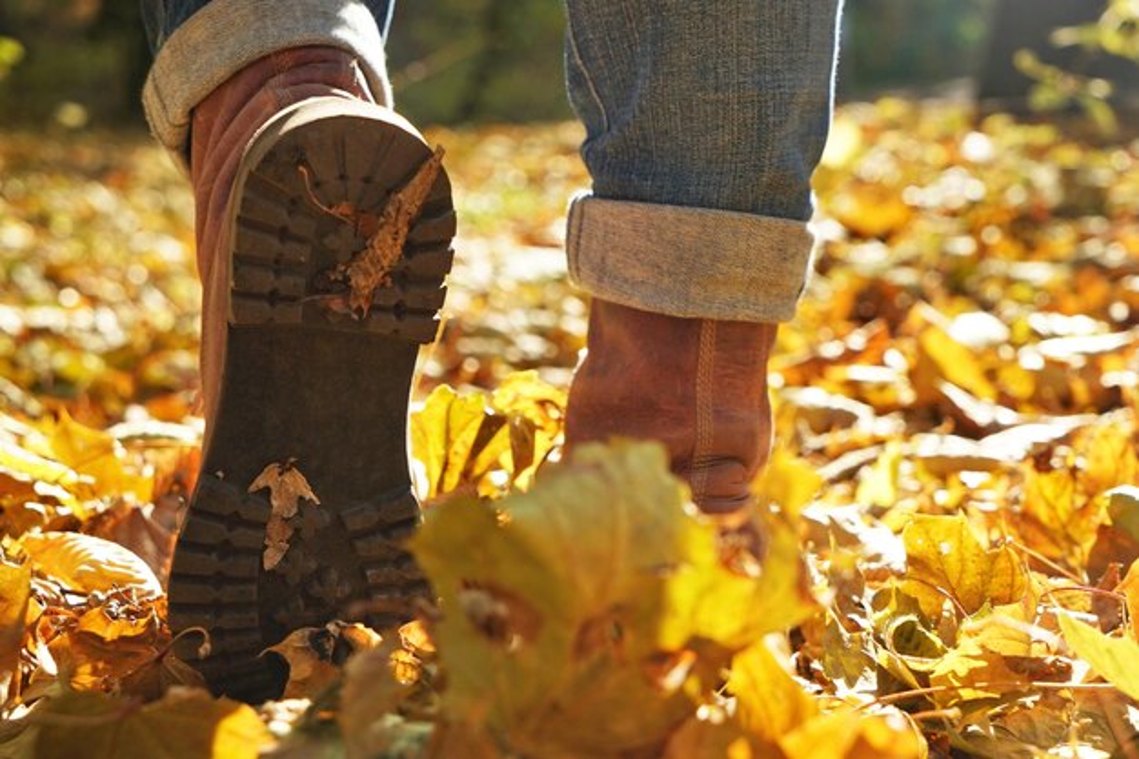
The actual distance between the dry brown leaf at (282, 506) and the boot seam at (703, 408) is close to 23.0 cm.
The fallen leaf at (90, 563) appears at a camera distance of 102.2 cm.
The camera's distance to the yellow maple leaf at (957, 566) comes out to 98.2 cm.
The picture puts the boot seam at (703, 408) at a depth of 105.5 cm.
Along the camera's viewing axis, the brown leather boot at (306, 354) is 94.9 cm out.
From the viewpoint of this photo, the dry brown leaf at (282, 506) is 94.2 cm away.
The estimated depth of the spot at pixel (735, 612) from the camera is 74.4 cm.
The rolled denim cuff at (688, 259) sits 103.1 cm from the camera.
